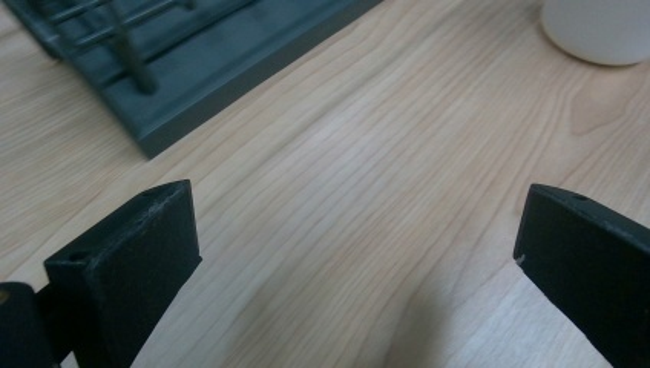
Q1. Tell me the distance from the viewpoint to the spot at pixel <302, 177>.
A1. Approximately 14.4 cm.

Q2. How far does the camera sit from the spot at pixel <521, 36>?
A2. Its depth is about 19.3 cm.

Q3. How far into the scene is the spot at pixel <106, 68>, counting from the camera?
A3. 14.0 cm.

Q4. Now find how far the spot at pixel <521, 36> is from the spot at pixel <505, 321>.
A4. My estimate is 16.5 cm.

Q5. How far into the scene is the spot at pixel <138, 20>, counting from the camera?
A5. Approximately 12.9 cm.

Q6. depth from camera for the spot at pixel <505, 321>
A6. About 11.6 cm from the camera.

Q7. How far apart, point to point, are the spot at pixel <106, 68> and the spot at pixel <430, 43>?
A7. Estimated: 16.3 cm.

